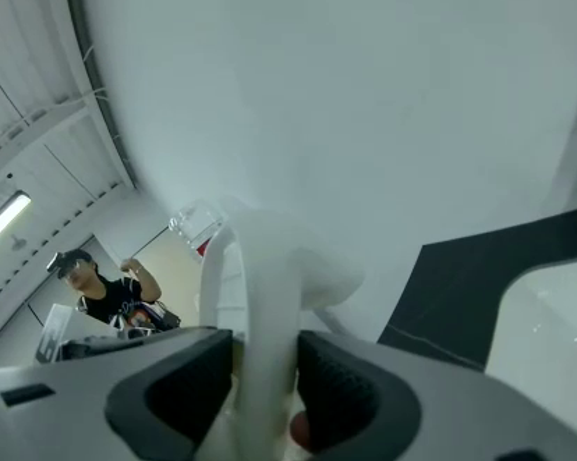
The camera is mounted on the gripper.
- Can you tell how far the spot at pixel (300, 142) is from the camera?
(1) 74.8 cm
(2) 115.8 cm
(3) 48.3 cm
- (3) 48.3 cm
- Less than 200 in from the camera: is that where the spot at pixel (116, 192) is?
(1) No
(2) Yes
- (2) Yes
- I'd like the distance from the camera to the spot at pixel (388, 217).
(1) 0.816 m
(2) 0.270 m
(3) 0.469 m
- (3) 0.469 m
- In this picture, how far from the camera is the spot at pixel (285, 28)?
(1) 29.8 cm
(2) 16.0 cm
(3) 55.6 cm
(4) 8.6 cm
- (1) 29.8 cm
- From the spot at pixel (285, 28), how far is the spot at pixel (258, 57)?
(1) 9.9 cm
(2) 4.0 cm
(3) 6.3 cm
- (1) 9.9 cm
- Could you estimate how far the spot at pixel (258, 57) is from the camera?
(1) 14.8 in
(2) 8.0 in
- (1) 14.8 in
